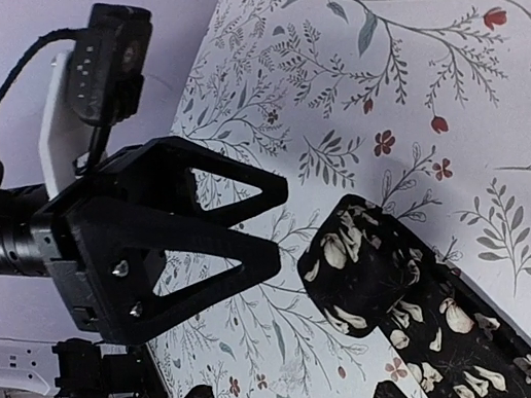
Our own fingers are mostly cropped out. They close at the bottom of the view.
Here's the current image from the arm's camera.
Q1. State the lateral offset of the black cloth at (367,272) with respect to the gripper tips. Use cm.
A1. Right 3.4 cm.

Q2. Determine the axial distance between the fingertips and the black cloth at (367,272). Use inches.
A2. Around 2.5 in.

